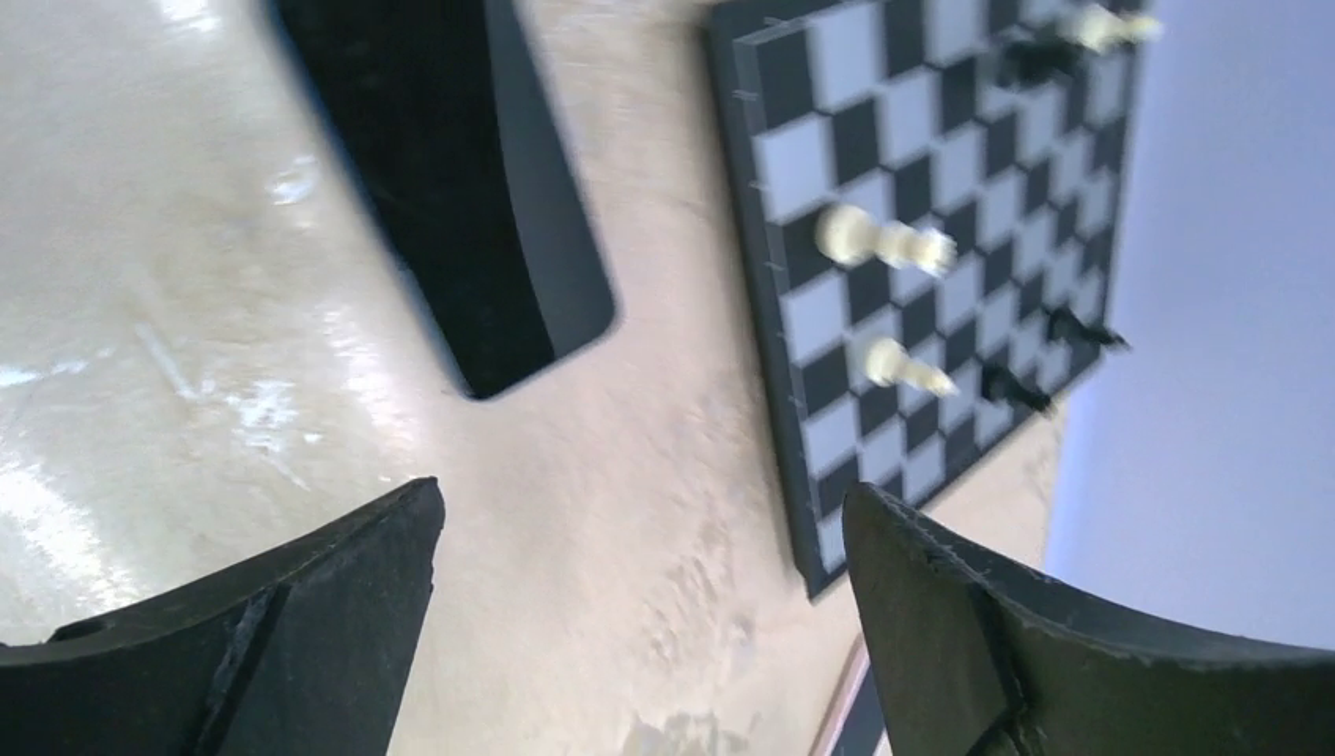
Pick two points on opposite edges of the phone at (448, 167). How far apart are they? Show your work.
Physical span ≈ 6.8 cm
Edge pixels: (367, 205), (554, 120)
Span in the image = sqrt((554 - 367)^2 + (205 - 120)^2) = 205 px
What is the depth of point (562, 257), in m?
0.248
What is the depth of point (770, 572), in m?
0.396
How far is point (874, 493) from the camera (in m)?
0.130
